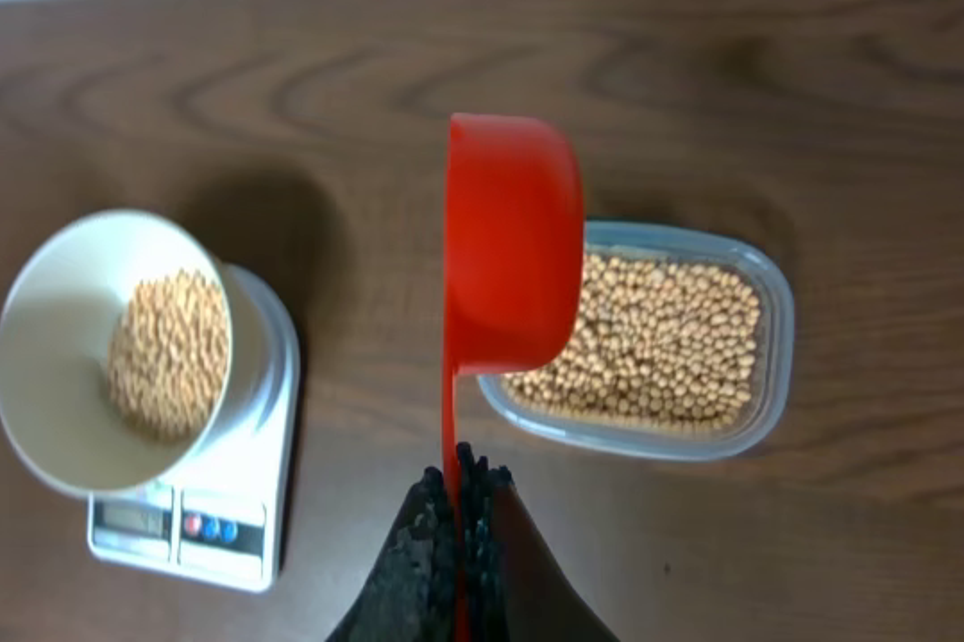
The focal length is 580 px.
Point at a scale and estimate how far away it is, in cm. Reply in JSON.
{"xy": [194, 526], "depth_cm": 40.7}
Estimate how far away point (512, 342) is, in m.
0.105
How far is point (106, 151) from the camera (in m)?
0.486
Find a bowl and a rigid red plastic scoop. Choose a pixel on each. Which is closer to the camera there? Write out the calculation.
Bowl: pixel (122, 247), depth ≈ 37.5 cm
Rigid red plastic scoop: pixel (512, 236), depth ≈ 10.3 cm
Compare the depths: 10.3 < 37.5
Closer to the camera: rigid red plastic scoop
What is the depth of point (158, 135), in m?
0.476
